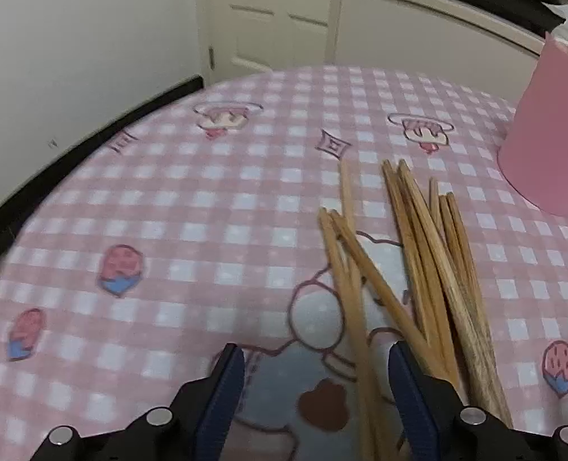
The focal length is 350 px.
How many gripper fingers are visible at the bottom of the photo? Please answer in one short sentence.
There are two gripper fingers visible.
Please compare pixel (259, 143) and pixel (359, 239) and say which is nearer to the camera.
pixel (359, 239)
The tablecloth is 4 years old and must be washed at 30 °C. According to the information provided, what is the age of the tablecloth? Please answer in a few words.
4 years old.
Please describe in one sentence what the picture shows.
The picture shows a group of thin, light brown sticks lying on a checked, patterned tablecloth, with the fingers of a gripper in the foreground.
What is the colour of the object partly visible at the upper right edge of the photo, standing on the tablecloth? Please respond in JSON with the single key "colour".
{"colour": "pink"}
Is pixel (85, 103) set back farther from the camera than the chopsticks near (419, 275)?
Yes.
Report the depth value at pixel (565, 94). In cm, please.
14.7
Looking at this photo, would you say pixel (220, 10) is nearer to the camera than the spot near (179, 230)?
No.
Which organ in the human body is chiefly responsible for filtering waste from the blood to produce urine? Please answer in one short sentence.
The kidney is chiefly responsible for this function.
